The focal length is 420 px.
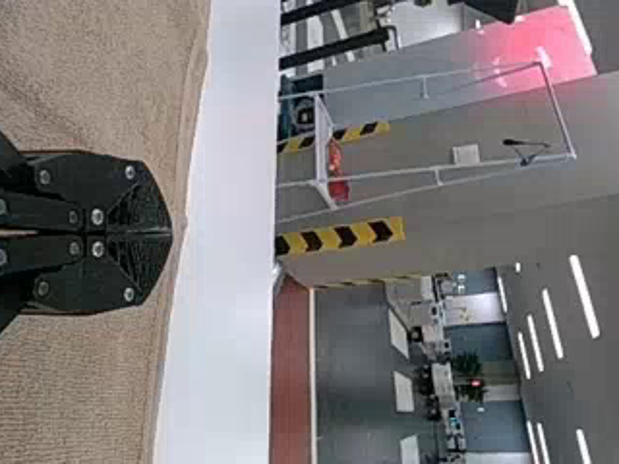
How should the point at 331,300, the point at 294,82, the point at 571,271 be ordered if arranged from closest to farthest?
the point at 294,82 < the point at 331,300 < the point at 571,271

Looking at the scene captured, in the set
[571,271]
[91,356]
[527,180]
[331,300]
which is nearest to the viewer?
[91,356]

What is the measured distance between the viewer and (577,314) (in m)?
5.999

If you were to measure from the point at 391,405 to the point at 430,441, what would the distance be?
169.92 inches

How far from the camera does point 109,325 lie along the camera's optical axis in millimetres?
228

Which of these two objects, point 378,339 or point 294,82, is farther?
point 378,339

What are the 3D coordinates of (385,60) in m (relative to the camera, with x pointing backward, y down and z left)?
(-2.611, -1.071, -0.477)

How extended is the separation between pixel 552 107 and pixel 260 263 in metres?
2.165

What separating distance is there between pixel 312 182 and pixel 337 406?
2.221 m

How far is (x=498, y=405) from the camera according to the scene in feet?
39.108

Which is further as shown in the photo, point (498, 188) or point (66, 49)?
point (498, 188)

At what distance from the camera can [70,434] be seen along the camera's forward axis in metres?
0.198

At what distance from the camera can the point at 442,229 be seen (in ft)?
6.931

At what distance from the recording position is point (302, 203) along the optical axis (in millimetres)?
2341

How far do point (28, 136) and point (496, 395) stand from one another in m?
13.819

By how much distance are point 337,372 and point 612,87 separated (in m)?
2.741

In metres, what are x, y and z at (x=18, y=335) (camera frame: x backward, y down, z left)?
(-0.181, 0.045, 0.126)

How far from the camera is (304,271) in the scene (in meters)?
2.644

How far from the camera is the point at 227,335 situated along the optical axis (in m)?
0.363

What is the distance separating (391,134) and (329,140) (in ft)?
1.262

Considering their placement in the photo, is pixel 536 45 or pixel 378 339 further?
pixel 378 339

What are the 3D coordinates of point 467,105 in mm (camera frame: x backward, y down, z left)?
(-2258, -686, -853)

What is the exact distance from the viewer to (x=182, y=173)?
32.0 cm
